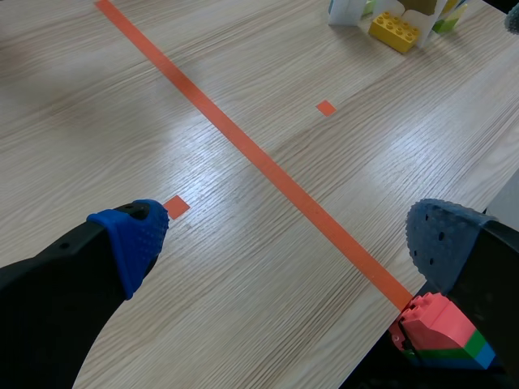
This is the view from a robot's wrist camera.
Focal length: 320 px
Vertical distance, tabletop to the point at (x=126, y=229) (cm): 19.4
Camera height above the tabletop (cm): 27.8
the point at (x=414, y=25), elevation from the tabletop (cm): 2.0
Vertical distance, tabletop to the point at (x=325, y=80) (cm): 0.0
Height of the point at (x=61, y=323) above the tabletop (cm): 20.0
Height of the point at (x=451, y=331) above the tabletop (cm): 4.4
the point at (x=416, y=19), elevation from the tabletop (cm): 2.8
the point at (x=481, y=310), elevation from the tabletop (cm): 19.6
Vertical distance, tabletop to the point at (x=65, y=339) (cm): 19.7
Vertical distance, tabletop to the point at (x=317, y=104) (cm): 0.0
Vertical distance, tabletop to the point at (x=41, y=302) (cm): 20.7
